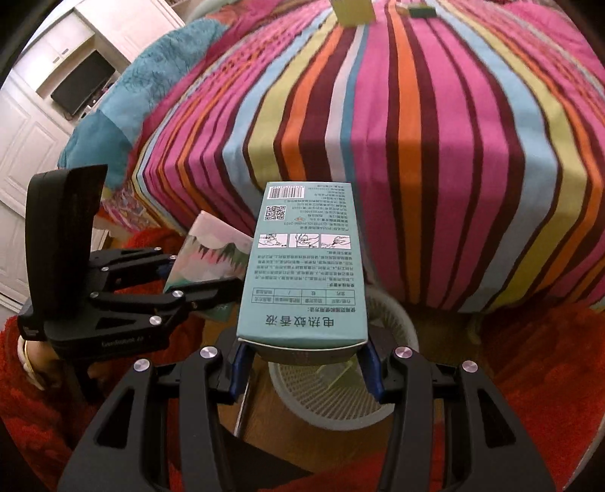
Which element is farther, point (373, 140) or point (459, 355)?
point (459, 355)

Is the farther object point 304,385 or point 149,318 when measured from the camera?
point 304,385

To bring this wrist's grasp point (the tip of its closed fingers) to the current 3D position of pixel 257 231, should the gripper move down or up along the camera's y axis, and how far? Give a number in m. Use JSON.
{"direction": "up", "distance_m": 0.044}

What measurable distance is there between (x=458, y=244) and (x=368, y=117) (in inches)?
5.30

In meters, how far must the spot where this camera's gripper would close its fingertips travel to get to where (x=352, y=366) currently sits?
0.369

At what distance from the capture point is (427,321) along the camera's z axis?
490 millimetres

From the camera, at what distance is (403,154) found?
0.140 metres

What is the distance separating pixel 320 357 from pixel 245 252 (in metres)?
0.108

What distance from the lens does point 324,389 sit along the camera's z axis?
0.412 meters

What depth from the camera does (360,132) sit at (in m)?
0.151

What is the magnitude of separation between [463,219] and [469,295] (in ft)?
0.498

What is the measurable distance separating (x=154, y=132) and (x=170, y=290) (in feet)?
1.409

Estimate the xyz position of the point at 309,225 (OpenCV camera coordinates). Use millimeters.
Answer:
(1, -10, 102)

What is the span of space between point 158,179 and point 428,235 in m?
0.377

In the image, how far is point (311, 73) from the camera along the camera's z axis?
19.8 cm

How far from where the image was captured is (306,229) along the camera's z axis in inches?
3.96

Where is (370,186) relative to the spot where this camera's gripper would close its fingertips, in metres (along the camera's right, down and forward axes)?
(0.048, -0.085, 0.040)

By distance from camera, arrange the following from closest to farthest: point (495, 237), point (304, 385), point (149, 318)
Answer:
point (149, 318), point (495, 237), point (304, 385)

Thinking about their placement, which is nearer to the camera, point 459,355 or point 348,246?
point 348,246

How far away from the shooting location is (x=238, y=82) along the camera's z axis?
0.274 m

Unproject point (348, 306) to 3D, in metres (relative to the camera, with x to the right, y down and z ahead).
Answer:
(0.015, 0.021, 0.080)

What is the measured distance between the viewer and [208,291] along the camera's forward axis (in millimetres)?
138

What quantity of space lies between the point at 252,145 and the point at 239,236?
0.092 m

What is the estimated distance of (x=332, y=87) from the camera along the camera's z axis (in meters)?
0.173

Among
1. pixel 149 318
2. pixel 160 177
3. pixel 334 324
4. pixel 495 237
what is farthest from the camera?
pixel 160 177

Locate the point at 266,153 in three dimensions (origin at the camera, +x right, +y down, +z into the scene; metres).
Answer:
(-0.036, -0.086, 0.193)

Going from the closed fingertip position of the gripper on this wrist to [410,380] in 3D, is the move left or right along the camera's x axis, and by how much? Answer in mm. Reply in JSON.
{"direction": "right", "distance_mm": 32}
